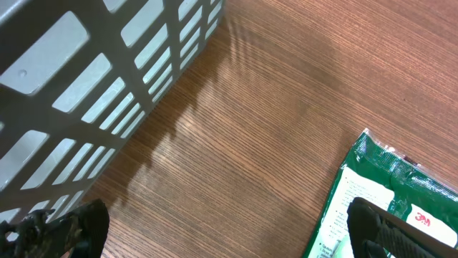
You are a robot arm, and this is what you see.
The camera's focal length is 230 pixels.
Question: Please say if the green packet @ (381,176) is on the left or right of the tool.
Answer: Right.

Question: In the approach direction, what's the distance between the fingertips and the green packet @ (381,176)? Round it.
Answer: Around 12 centimetres.

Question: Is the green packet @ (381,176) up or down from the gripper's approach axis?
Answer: Down.

